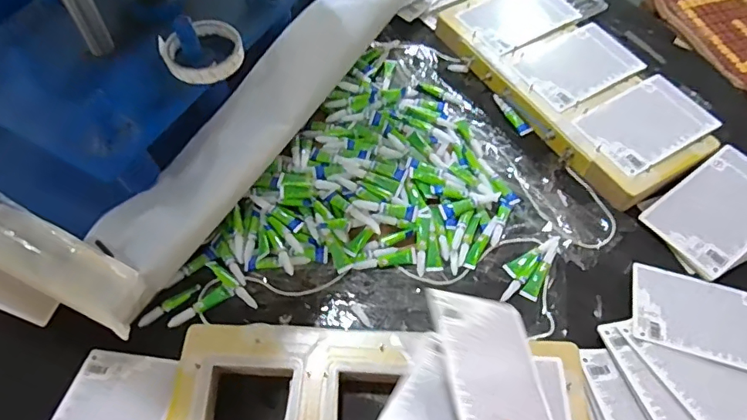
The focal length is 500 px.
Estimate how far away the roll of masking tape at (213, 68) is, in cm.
58.4
